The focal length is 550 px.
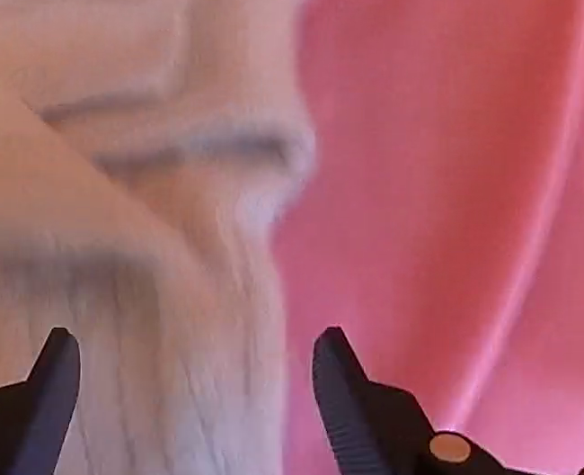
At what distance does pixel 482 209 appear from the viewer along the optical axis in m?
0.20

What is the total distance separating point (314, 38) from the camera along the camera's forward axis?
0.854 feet

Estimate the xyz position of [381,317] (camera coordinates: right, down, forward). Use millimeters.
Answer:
(31, 27, 188)

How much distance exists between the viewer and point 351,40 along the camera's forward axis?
25.6cm

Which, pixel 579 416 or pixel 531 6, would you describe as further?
pixel 531 6

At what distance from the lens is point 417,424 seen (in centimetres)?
9.1

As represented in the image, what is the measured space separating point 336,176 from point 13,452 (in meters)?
0.17

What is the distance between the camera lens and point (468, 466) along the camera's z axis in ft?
0.26

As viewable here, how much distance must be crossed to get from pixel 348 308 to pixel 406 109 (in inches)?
3.64

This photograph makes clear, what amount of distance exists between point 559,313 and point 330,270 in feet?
0.28

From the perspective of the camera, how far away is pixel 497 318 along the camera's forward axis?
0.18 metres

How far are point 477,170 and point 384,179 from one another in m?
0.04

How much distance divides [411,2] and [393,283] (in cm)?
15.5

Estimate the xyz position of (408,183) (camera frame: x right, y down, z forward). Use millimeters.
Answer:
(46, -20, 213)

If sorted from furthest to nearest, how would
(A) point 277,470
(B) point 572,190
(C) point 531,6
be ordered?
1. (C) point 531,6
2. (B) point 572,190
3. (A) point 277,470

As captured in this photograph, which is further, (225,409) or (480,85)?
(480,85)

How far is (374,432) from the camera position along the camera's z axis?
89 millimetres

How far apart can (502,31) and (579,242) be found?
0.378 feet

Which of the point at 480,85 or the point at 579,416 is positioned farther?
the point at 480,85

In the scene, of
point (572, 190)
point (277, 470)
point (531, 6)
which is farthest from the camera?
point (531, 6)

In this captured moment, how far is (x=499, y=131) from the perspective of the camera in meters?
0.22

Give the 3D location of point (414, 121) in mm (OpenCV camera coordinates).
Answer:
(52, -47, 227)

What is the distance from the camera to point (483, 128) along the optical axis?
0.724 feet
